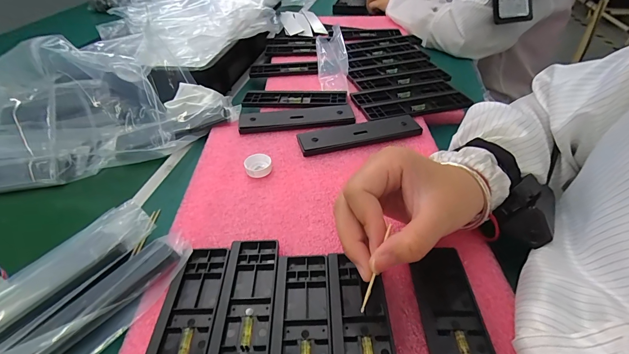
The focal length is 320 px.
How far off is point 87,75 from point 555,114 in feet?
2.026

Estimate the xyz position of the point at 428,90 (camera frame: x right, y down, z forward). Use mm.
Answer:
(179, -136, 506)

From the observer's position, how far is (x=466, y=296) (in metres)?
0.282

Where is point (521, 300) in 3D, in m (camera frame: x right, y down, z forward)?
(0.144, 0.086, 0.226)

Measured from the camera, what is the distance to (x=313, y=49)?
26.06 inches

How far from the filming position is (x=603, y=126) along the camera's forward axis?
282mm

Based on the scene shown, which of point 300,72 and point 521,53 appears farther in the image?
point 521,53

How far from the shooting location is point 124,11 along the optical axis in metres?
0.674

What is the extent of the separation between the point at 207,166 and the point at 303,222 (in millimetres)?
147

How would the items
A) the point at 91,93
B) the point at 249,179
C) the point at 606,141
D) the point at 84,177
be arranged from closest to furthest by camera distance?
the point at 606,141 < the point at 249,179 < the point at 84,177 < the point at 91,93

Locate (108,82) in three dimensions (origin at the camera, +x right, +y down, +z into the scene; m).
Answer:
(-0.329, -0.151, 0.516)

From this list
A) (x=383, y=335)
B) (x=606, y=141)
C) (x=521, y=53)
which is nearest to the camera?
(x=383, y=335)

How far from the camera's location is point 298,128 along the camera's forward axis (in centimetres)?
44.4

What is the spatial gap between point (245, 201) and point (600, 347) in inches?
11.47

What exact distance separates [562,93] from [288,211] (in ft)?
0.977

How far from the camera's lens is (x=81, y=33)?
1.118 meters

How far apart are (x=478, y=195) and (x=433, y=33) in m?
0.531

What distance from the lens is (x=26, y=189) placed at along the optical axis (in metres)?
0.420

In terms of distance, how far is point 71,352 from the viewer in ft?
0.780

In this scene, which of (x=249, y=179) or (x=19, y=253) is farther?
(x=19, y=253)

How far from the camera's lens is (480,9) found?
2.037 feet

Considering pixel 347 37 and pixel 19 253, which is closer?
pixel 19 253

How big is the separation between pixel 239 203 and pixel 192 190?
0.059 metres
